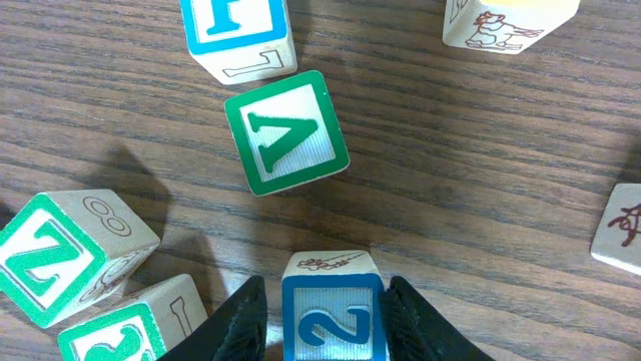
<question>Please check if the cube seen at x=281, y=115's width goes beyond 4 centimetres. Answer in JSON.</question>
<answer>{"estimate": false}</answer>
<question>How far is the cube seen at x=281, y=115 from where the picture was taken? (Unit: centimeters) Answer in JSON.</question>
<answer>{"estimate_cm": 9.3}</answer>
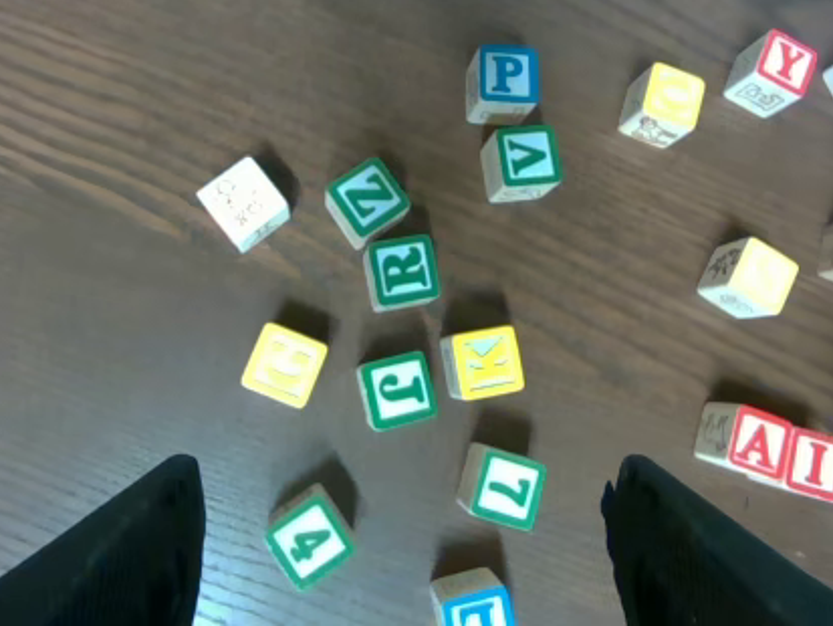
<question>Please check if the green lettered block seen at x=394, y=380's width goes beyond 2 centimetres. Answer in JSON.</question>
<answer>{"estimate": true}</answer>
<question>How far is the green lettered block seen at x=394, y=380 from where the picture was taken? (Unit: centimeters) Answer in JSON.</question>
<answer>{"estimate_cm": 29.4}</answer>
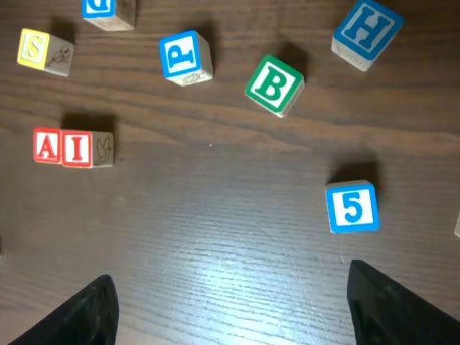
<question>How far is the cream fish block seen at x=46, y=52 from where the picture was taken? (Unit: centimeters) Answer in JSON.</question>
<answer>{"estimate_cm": 26.8}</answer>
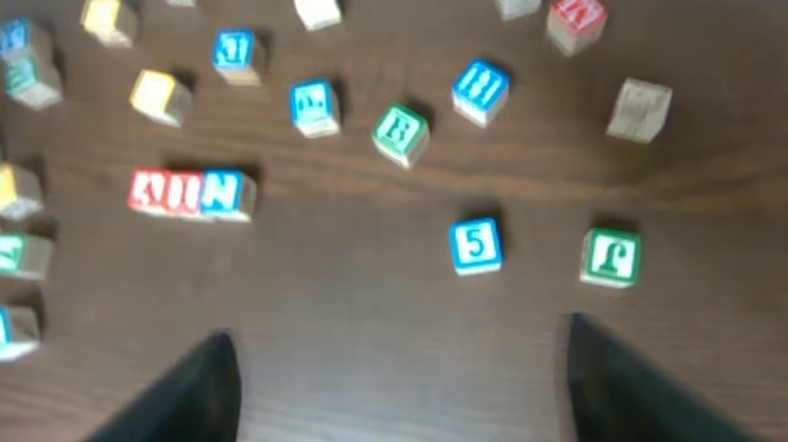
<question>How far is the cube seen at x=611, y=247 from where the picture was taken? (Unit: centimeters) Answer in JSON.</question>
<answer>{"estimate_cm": 34.2}</answer>
